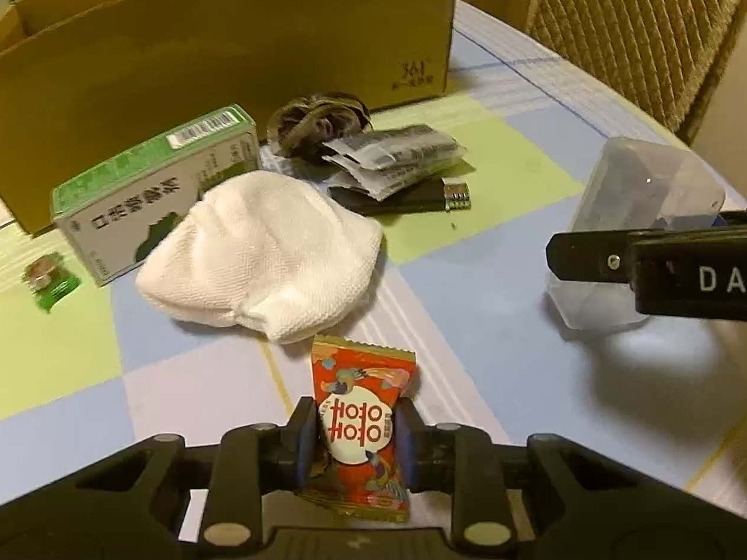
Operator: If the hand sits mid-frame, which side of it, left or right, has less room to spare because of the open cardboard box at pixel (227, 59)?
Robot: left
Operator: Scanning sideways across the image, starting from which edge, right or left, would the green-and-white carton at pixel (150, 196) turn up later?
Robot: right
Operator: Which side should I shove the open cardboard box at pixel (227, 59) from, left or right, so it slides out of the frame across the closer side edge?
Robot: right
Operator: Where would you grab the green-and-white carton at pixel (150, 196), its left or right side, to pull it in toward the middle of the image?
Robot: right
